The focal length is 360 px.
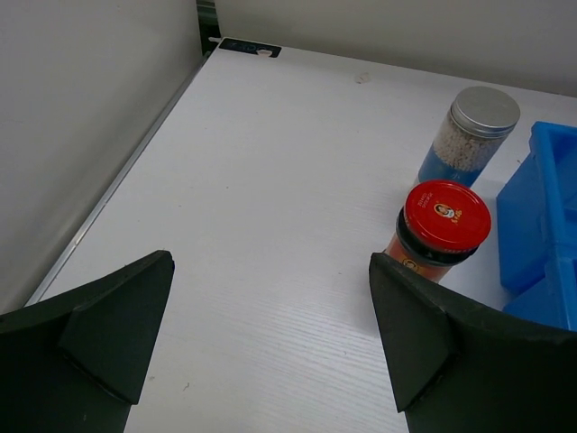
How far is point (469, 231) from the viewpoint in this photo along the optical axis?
0.876 feet

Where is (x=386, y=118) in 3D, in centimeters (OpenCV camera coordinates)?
(15.7, -15.2, 52.9)

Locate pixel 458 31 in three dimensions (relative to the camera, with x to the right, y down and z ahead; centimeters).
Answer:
(27.2, -29.1, 54.0)

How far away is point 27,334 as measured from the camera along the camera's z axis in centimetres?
6.8

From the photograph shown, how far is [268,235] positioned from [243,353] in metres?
0.136

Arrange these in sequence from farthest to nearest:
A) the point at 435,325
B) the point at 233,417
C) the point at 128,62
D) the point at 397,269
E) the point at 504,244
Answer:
the point at 128,62, the point at 504,244, the point at 233,417, the point at 397,269, the point at 435,325

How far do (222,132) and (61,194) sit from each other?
0.742 feet

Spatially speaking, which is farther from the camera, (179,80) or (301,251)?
(179,80)

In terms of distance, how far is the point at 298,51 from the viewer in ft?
2.049

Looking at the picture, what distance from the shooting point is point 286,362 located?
1.130 ft

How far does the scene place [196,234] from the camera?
42.3cm

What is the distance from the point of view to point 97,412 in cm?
9.3

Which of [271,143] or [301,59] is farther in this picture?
[301,59]

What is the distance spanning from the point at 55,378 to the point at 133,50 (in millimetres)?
528

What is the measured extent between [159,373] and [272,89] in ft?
1.435

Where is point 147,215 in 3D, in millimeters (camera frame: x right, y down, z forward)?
(-167, -6, 440)

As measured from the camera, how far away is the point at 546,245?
296 mm

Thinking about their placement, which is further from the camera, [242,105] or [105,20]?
[242,105]

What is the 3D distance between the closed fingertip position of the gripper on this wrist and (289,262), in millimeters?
255

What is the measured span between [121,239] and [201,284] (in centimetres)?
11.9

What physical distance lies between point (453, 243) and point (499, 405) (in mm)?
221

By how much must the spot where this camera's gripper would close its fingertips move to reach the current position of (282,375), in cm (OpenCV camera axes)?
(0.6, 13.2, 18.8)

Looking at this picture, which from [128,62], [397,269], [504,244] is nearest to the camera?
[397,269]

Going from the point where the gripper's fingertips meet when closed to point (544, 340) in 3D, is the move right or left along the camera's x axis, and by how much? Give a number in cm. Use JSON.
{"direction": "right", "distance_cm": 4.2}

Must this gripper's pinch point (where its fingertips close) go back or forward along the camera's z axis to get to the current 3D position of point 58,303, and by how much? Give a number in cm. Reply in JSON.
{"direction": "back", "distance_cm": 6.0}

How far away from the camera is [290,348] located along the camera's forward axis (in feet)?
1.152

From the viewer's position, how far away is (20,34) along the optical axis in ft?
1.114
